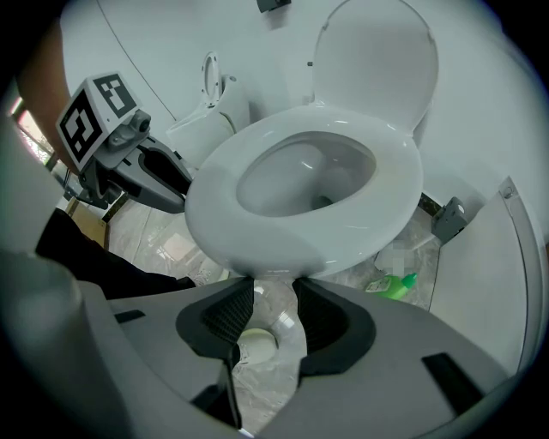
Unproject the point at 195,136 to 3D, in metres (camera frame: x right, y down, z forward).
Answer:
(-0.526, -0.517, 0.691)

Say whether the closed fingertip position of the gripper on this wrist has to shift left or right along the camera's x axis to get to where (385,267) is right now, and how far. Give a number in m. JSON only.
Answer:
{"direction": "right", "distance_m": 0.455}

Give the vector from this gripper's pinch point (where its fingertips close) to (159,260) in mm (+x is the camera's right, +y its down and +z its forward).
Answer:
(-655, 200, 471)

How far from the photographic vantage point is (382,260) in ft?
1.428

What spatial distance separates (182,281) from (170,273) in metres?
0.288

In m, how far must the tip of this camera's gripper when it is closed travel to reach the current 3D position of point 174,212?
0.140

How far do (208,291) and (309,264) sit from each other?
73mm

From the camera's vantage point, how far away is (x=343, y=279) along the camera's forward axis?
1.407ft

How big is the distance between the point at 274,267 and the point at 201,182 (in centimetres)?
13.0

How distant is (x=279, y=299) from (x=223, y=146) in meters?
0.501

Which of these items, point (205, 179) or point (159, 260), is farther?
point (159, 260)

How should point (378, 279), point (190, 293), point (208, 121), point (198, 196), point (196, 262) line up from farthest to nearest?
point (208, 121) > point (196, 262) > point (378, 279) > point (198, 196) > point (190, 293)

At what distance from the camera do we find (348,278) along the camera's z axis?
1.407 ft

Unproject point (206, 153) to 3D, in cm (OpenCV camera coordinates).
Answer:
(-50.1, -45.4, 81.9)

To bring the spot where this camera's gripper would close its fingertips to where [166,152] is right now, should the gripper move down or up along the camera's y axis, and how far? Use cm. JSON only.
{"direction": "up", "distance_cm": 15.0}

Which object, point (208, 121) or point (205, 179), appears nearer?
point (205, 179)

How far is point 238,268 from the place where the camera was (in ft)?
0.336

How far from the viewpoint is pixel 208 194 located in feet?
0.443

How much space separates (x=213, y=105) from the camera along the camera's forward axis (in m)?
0.752

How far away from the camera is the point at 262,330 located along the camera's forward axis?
0.379 m

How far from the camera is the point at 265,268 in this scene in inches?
3.87

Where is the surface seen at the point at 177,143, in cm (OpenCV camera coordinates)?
(-67.2, -49.4, 69.3)

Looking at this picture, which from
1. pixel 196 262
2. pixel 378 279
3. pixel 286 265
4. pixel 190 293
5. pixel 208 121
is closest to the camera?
pixel 190 293

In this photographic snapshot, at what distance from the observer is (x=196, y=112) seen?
2.610 ft

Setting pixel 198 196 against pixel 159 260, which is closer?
pixel 198 196

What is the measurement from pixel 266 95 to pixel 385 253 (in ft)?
4.171
